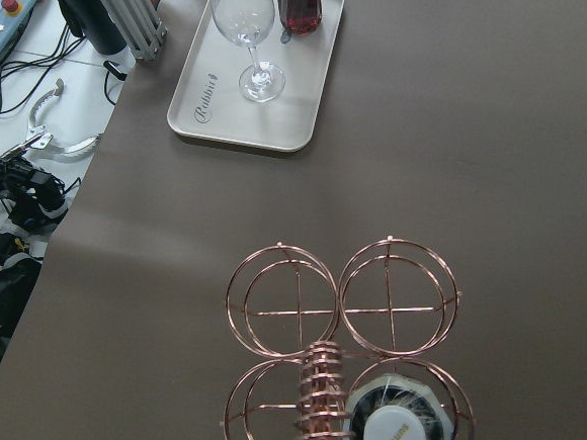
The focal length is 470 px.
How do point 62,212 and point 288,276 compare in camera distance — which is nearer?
point 288,276

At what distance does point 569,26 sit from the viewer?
2.301 feet

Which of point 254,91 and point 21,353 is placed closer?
point 21,353

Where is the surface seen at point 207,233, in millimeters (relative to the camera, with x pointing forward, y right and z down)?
(641, -117, 18)

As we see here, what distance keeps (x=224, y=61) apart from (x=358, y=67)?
0.686 ft

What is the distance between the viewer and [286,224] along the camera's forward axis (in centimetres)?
63.5

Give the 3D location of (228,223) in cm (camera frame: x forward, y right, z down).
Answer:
(64.4, -8.9, 0.4)

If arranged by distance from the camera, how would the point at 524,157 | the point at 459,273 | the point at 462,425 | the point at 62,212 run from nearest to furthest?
the point at 462,425, the point at 459,273, the point at 524,157, the point at 62,212

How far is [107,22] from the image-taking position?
0.808m

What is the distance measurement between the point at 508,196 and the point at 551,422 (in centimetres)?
27.3

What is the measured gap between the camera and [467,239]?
605mm

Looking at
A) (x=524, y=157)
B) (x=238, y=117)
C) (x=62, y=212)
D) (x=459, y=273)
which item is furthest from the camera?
(x=62, y=212)

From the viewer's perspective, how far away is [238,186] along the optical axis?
0.661 meters

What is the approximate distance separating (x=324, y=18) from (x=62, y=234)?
512mm

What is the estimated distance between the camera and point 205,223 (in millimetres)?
647

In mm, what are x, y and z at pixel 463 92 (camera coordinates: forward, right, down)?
(679, 243, -183)

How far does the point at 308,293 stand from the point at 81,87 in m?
0.600

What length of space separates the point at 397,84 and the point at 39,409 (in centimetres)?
65.0

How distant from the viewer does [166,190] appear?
0.669 meters

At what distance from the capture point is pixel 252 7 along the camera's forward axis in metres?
0.546

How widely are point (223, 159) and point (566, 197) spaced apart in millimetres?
462

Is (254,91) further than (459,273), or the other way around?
(254,91)

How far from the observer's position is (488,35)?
709mm
